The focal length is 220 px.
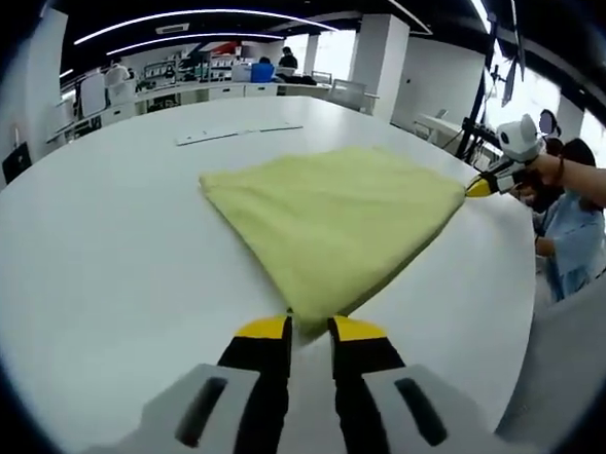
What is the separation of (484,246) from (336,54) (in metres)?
6.147

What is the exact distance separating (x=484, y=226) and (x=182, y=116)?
810 millimetres

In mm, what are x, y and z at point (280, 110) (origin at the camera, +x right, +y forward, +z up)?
(-77, 651, 390)

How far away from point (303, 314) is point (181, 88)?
107.67 inches

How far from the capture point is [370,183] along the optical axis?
28.5 cm

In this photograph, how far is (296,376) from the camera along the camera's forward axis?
0.340 ft

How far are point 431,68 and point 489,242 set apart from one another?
17.781ft

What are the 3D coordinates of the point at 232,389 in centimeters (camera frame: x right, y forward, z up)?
(-2.3, 5.1, -5.1)

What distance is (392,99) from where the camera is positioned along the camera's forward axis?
388.6 cm

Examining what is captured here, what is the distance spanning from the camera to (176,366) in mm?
94

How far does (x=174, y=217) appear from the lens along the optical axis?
0.196 metres

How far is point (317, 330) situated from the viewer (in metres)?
0.128

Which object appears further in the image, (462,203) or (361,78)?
(361,78)

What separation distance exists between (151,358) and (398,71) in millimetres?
5279

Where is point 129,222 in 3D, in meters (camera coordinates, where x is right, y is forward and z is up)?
(-0.188, 0.179, 0.005)

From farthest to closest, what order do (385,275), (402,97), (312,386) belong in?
(402,97), (385,275), (312,386)

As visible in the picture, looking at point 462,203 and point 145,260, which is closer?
point 145,260

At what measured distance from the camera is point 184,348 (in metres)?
0.104

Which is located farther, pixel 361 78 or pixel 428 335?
pixel 361 78

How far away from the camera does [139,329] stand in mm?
105

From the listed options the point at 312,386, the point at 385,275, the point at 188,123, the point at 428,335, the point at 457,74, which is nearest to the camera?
the point at 312,386

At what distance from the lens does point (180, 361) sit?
0.320 feet

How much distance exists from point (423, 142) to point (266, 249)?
68.9cm
